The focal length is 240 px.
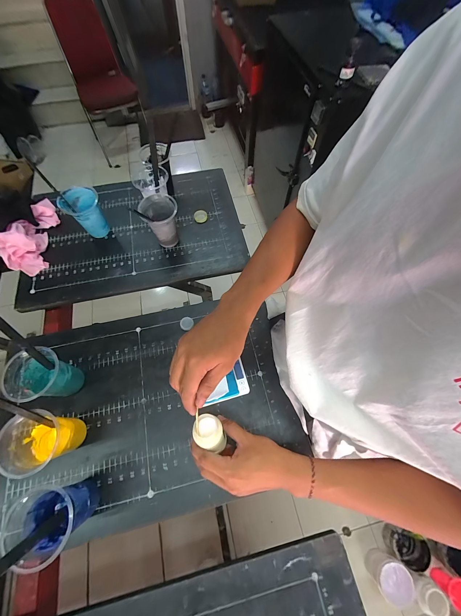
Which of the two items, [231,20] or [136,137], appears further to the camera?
[136,137]

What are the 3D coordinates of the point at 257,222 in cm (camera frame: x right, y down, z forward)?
(18.8, -60.2, 167.3)

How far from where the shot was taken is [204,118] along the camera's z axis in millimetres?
1936

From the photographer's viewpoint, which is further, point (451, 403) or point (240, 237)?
point (240, 237)

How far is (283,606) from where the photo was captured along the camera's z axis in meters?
0.368

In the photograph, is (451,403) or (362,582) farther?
(362,582)

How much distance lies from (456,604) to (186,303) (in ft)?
5.305

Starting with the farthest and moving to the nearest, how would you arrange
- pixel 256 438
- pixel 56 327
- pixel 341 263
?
pixel 56 327
pixel 256 438
pixel 341 263

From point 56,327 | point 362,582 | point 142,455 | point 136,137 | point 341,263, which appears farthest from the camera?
point 136,137

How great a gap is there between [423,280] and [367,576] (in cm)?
147.6

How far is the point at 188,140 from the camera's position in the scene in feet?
6.425

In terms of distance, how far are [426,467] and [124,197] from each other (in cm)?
86.7

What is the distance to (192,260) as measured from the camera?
0.631 m

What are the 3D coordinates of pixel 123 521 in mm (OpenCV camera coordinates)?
(-183, 364, 406)

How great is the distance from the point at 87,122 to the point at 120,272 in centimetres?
238.3

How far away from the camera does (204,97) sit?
176.2 cm

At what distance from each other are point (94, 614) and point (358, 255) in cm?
63.0

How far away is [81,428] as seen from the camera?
45.6cm

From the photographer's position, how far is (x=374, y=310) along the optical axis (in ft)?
0.824

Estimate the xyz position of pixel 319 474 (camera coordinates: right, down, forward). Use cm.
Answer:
(11.8, 21.9, 31.5)

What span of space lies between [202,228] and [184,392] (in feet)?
1.679

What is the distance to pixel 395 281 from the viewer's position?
8.62 inches

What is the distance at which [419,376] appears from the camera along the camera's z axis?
0.672 ft
